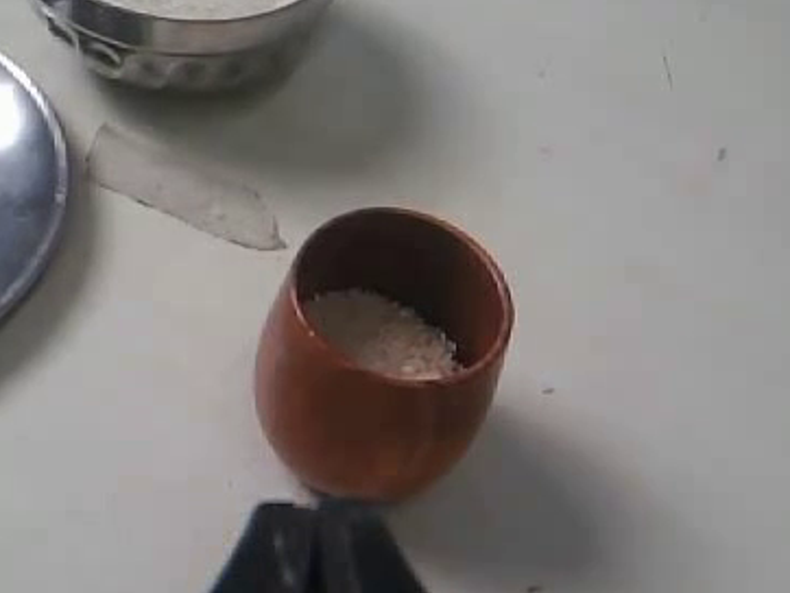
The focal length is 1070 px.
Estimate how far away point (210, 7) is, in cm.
40.9
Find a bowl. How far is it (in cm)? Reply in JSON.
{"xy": [145, 51], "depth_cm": 40.0}
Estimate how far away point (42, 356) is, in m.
0.366
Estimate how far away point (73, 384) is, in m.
0.361
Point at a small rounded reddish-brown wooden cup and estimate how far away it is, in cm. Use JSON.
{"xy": [363, 434], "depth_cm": 30.4}
